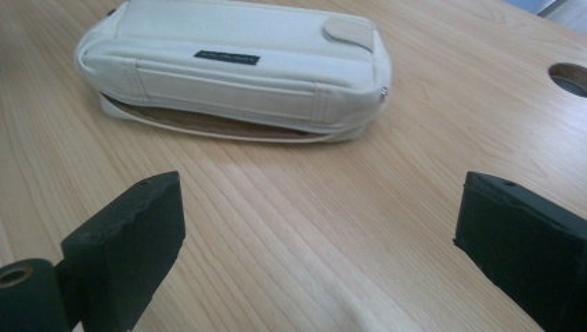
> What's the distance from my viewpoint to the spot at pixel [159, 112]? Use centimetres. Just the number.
22.0
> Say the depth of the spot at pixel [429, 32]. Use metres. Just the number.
0.310
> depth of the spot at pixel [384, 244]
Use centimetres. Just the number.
17.9
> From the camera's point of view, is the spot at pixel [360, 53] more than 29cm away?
No
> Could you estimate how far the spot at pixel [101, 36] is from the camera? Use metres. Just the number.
0.218
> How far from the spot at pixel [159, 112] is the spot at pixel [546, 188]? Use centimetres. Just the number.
27.7
